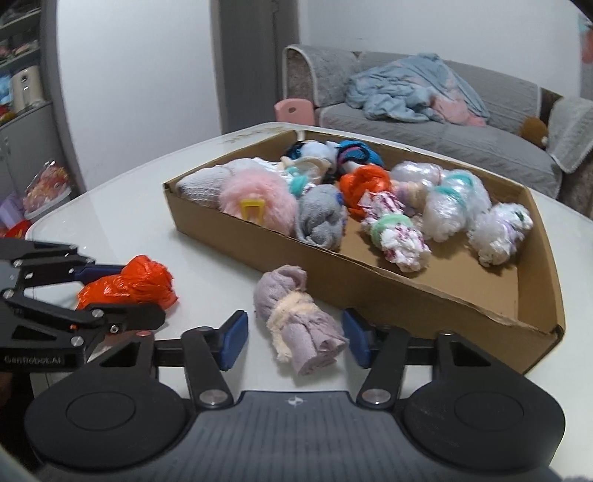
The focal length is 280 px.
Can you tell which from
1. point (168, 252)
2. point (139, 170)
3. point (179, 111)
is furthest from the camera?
point (179, 111)

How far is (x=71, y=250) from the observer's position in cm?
16.5

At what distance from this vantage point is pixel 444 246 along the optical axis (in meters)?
0.21

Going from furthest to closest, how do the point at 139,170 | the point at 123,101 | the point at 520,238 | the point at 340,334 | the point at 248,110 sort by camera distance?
the point at 248,110
the point at 123,101
the point at 139,170
the point at 520,238
the point at 340,334

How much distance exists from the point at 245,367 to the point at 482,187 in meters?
0.23

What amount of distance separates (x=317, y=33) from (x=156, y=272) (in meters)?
2.25

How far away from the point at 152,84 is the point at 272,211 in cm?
137.0

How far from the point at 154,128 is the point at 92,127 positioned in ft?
1.14

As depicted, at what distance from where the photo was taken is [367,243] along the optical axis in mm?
222

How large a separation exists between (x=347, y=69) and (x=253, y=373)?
171.9 centimetres

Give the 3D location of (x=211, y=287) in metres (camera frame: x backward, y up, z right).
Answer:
(-0.198, -0.026, -0.062)

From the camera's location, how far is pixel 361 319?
0.12 m

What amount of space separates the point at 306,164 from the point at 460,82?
5.112 ft

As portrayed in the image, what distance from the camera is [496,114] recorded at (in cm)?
109.3

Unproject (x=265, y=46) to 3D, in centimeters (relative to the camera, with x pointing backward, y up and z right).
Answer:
(-173.8, 165.5, -23.2)

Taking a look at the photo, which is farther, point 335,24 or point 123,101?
point 335,24

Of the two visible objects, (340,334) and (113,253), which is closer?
(340,334)

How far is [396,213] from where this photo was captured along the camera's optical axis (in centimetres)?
20.0

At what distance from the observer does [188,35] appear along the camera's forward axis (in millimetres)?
1042

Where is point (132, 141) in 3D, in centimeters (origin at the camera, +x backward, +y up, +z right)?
(-109.9, 54.7, -79.8)

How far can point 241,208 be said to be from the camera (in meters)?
0.19

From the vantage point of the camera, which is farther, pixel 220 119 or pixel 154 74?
pixel 220 119

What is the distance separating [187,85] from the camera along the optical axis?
1204 mm
